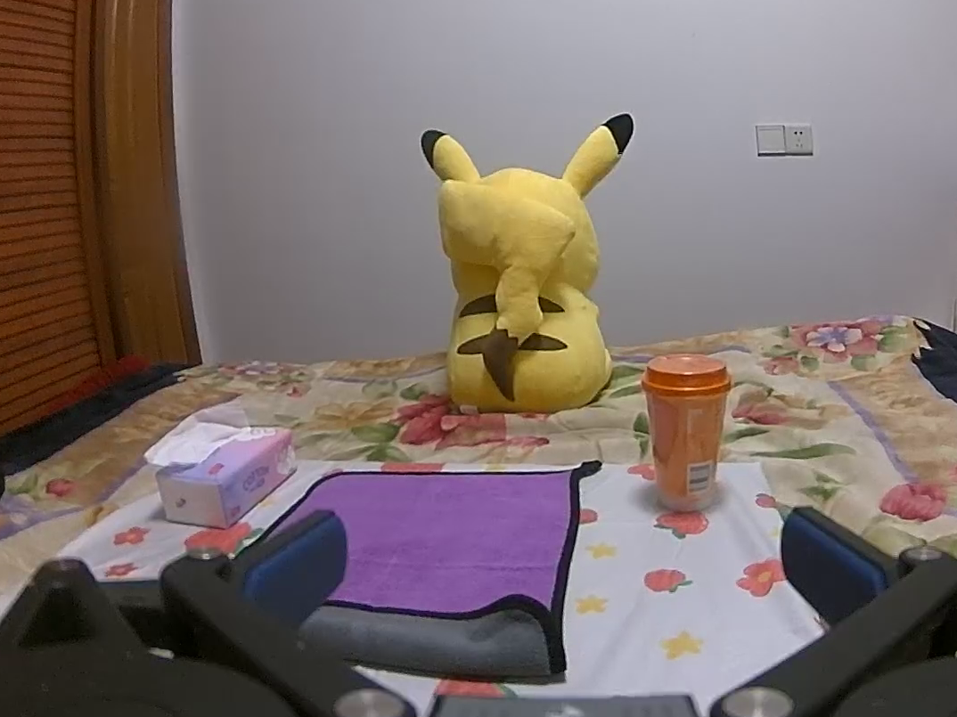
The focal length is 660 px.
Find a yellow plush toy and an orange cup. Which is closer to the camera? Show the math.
Yellow plush toy: at (517, 232), depth ≈ 87.3 cm
Orange cup: at (685, 388), depth ≈ 56.3 cm
Compare the depths: 56.3 < 87.3
Answer: orange cup
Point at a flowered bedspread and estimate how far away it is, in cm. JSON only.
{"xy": [848, 433], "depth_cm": 77.0}
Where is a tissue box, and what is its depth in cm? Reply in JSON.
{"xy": [209, 492], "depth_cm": 57.5}
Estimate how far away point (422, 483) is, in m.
0.679
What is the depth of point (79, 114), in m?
0.899
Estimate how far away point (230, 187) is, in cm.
193.6
